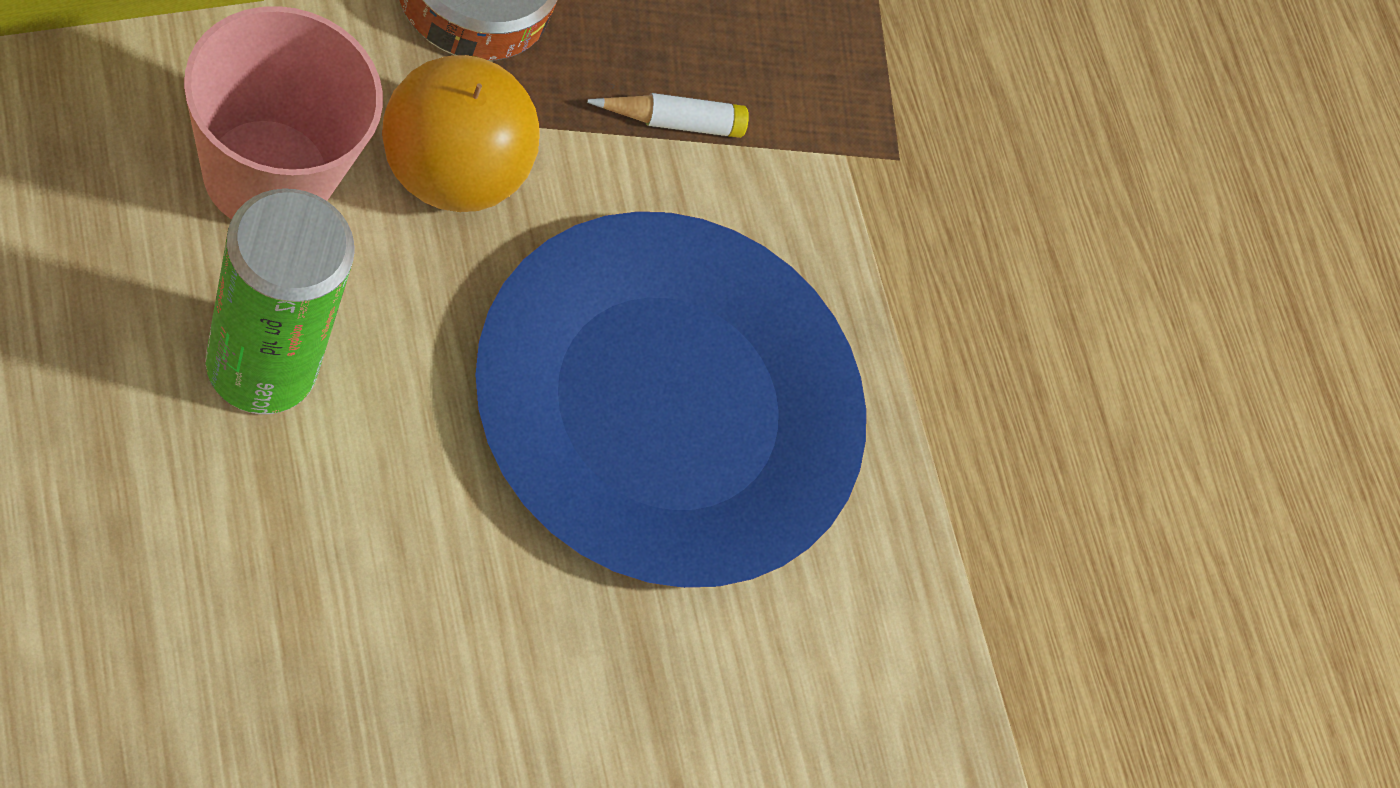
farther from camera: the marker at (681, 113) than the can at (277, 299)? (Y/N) Y
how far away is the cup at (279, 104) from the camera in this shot 95.7 cm, roughly.
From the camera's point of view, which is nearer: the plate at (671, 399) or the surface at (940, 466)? The plate at (671, 399) is nearer.
